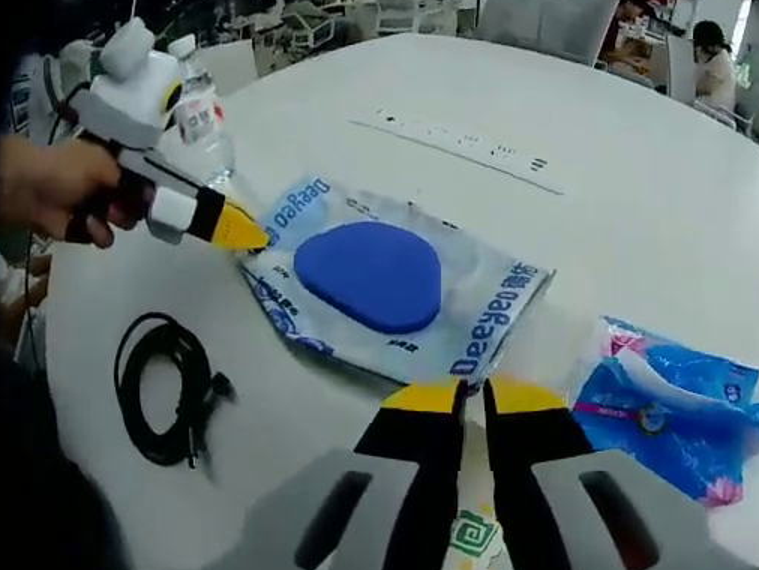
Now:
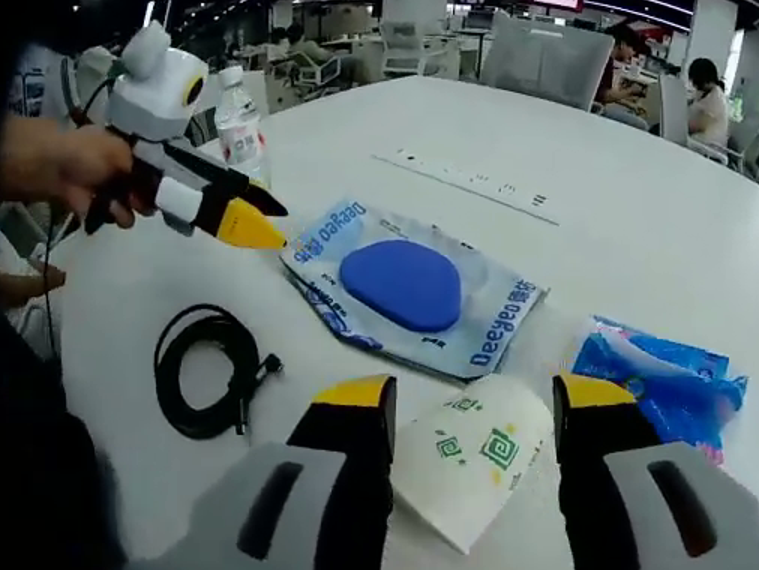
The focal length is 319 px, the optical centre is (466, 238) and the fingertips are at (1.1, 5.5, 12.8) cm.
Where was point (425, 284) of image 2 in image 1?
[396, 273]
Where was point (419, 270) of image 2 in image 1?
[390, 257]
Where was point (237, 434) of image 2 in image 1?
[190, 467]
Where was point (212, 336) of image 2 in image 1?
[165, 349]
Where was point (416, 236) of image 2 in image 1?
[388, 216]
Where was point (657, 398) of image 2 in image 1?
[679, 431]
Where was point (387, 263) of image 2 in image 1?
[352, 250]
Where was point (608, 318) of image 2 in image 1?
[622, 320]
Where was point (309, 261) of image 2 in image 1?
[262, 253]
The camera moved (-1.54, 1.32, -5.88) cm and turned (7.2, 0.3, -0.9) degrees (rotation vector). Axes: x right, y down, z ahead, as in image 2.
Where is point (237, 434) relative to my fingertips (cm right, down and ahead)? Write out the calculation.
In image 1: (190, 467)
Lens distortion: too large to triangulate
Estimated depth ~ 14.0 cm
Right of the camera ~ -15.3 cm
Down from the camera ~ 13.2 cm
Offset = (right, down, depth) - fingertips = (-15.3, 13.2, 14.0) - (1.1, 5.5, 12.8) = (-16.4, 7.7, 1.2) cm
Between the fingers? no
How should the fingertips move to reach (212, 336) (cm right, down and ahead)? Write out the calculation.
In image 1: (165, 349)
Lens distortion: too large to triangulate
Estimated depth ~ 19.6 cm
Right of the camera ~ -21.7 cm
Down from the camera ~ 8.4 cm
Offset = (right, down, depth) - fingertips = (-21.7, 8.4, 19.6) - (1.1, 5.5, 12.8) = (-22.8, 2.9, 6.8) cm
Between the fingers? no
